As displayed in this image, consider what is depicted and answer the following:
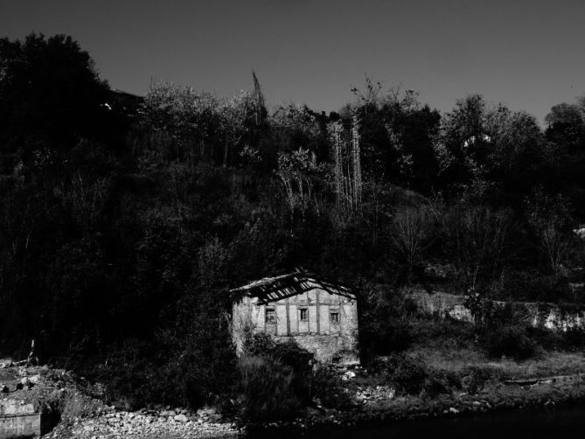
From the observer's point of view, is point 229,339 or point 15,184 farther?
point 15,184

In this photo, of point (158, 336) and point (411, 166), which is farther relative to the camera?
point (411, 166)

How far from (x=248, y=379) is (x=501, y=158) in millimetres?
38683

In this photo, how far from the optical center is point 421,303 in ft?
116

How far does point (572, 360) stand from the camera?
99.0ft

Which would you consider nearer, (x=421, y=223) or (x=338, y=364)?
(x=338, y=364)

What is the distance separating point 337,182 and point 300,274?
1908 centimetres

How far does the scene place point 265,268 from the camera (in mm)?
33250

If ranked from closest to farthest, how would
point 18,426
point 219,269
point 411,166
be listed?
point 18,426 < point 219,269 < point 411,166

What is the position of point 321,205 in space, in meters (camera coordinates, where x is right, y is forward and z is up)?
(2.06, 43.84, 1.03)

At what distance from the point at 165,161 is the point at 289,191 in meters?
12.3

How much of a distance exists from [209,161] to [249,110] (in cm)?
1199

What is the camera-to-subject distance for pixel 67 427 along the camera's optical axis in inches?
862

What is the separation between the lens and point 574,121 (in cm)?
6825

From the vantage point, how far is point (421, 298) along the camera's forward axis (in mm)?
35625

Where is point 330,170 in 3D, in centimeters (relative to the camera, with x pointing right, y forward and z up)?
(317, 5062, 400)

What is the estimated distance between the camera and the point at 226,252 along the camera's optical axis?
109 feet

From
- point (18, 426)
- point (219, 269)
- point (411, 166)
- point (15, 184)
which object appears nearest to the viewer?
point (18, 426)

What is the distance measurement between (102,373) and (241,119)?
3637 cm

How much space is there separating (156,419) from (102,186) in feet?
59.5

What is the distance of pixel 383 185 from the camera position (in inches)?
1992

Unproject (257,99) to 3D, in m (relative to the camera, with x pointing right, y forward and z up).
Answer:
(-3.58, 62.91, 12.30)

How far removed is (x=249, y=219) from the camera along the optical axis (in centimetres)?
3941
